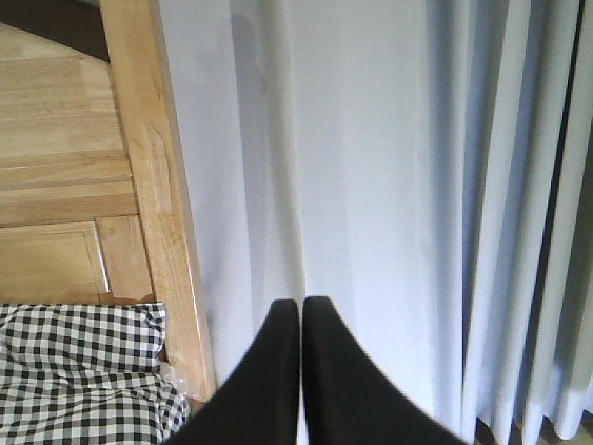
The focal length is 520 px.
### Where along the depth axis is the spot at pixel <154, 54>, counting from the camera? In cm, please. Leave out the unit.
66.3

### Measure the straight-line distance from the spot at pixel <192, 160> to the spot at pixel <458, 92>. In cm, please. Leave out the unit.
46.0

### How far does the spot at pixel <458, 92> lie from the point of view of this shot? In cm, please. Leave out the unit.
87.4

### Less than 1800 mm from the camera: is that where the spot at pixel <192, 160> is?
Yes

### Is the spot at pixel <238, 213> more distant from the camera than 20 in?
Yes

